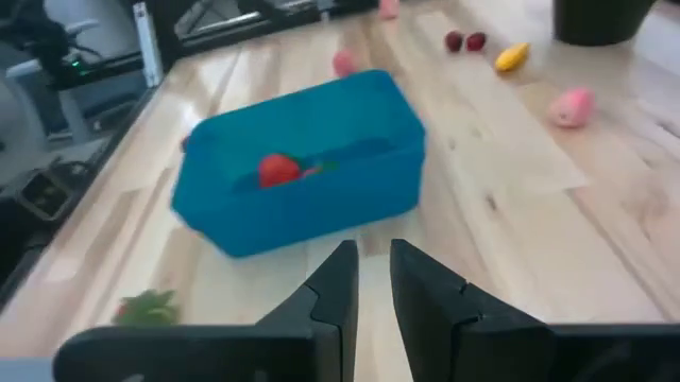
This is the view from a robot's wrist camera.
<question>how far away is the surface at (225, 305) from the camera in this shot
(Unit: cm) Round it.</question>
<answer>around 25 cm</answer>
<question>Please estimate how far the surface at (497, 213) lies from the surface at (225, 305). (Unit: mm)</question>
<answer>around 210 mm</answer>
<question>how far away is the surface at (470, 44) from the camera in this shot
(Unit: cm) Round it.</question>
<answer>around 43 cm</answer>
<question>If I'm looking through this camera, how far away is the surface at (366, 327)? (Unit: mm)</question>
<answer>around 216 mm</answer>
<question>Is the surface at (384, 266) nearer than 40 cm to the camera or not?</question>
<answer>yes</answer>
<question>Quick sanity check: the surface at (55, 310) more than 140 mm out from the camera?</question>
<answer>yes</answer>
